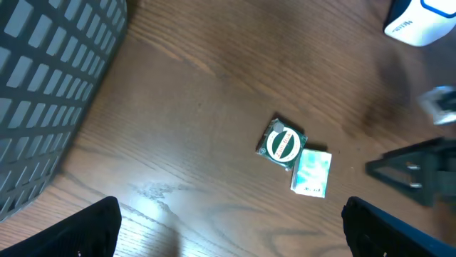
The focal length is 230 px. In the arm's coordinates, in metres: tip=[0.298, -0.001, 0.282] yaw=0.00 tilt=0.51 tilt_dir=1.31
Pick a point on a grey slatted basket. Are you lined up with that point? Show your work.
Grey slatted basket: at (49, 85)
Where the gripper would land: (204, 155)
Error right in the image ≈ -0.157 m
Error up in the image ≈ 0.080 m
Image right, in the arm's axes = (cos(yaw), sin(yaw)) = (cos(0.00), sin(0.00)) = (1.000, 0.000)
Image up, in the arm's axes = (-sin(yaw), cos(yaw)) = (0.000, 1.000)
Move = error right × image right + error up × image up = -0.157 × (1.000, 0.000) + 0.080 × (0.000, 1.000) = (-0.157, 0.080) m
Target = tip + move = (0.298, -0.001) + (-0.157, 0.080) = (0.141, 0.079) m
Distance to move = √((-0.157)² + 0.080²) = 0.176 m
Lined up (within 0.02 m)? 0.176 ≥ 0.02, so no
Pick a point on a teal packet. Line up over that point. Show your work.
Teal packet: at (312, 172)
Where the gripper would land: (204, 155)
Error right in the image ≈ 0.176 m
Error up in the image ≈ -0.025 m
Image right, in the arm's axes = (cos(yaw), sin(yaw)) = (cos(0.00), sin(0.00)) = (1.000, 0.000)
Image up, in the arm's axes = (-sin(yaw), cos(yaw)) = (0.000, 1.000)
Move = error right × image right + error up × image up = 0.176 × (1.000, 0.000) + (-0.025) × (0.000, 1.000) = (0.176, -0.025) m
Target = tip + move = (0.298, -0.001) + (0.176, -0.025) = (0.474, -0.026) m
Distance to move = √(0.176² + (-0.025)²) = 0.178 m
Lined up before moving (within 0.02 m)? 0.178 ≥ 0.02, so no
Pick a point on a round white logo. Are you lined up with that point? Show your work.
Round white logo: at (283, 143)
Where the gripper would land: (204, 155)
Error right in the image ≈ 0.127 m
Error up in the image ≈ 0.022 m
Image right, in the arm's axes = (cos(yaw), sin(yaw)) = (cos(0.00), sin(0.00)) = (1.000, 0.000)
Image up, in the arm's axes = (-sin(yaw), cos(yaw)) = (0.000, 1.000)
Move = error right × image right + error up × image up = 0.127 × (1.000, 0.000) + 0.022 × (0.000, 1.000) = (0.127, 0.022) m
Target = tip + move = (0.298, -0.001) + (0.127, 0.022) = (0.425, 0.021) m
Distance to move = √(0.127² + 0.022²) = 0.129 m
Lined up (within 0.02 m)? 0.129 ≥ 0.02, so no
